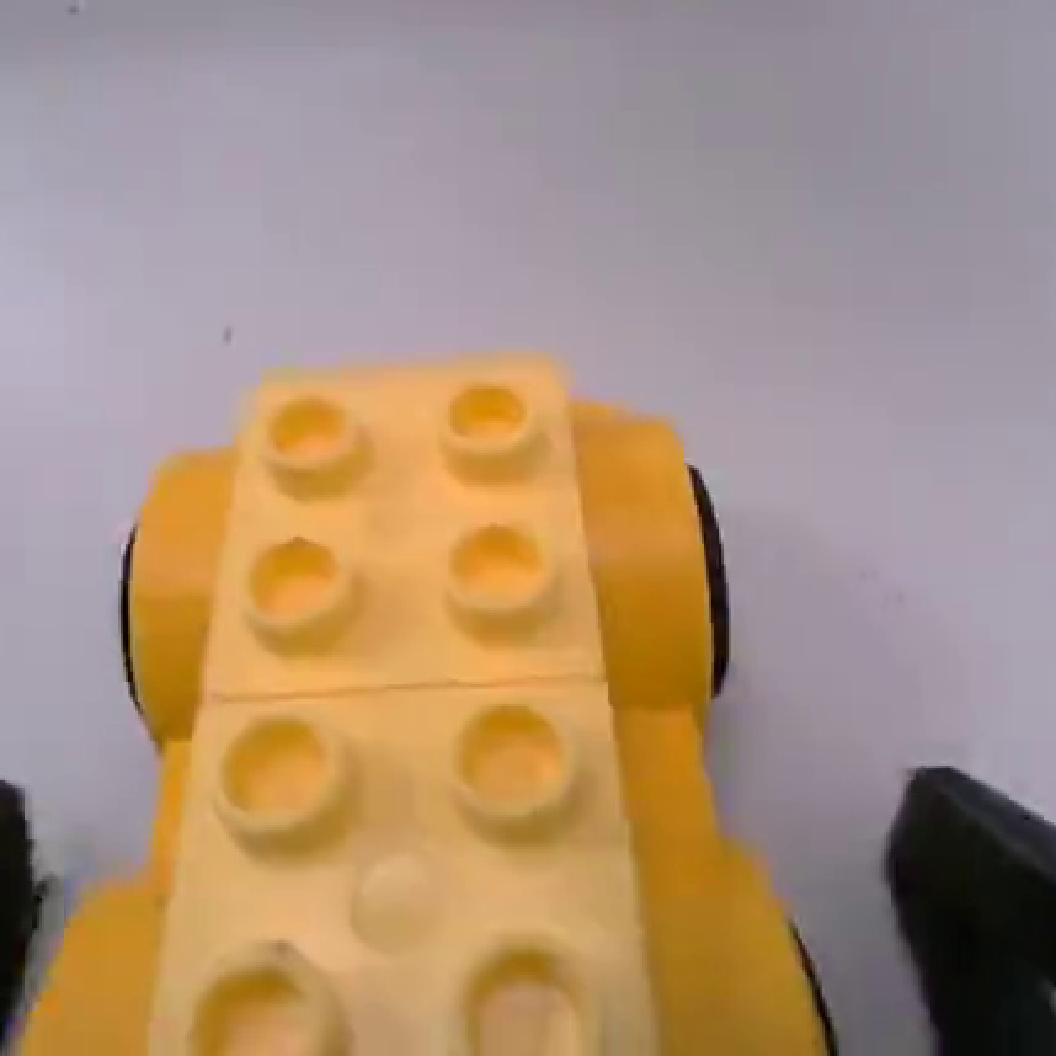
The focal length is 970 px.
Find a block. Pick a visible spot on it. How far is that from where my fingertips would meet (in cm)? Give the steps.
Where the fingertips would meet: pixel (467, 830), depth ≈ 9.5 cm
Block: pixel (404, 877), depth ≈ 6.5 cm
Forward = object depth - fingertip depth = 6.5 - 9.5 = -3.0 cm
Right of the fingertips ≈ -0.4 cm
Down from the fingertips ≈ -0.8 cm
Total distance = sqrt(forward^2 + right^2 + down^2) = sqrt((-3.0)^2 + (-0.4)^2 + (-0.8)^2) = 3.1 cm
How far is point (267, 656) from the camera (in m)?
0.077
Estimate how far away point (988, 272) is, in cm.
15.9
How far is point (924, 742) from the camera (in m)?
0.110
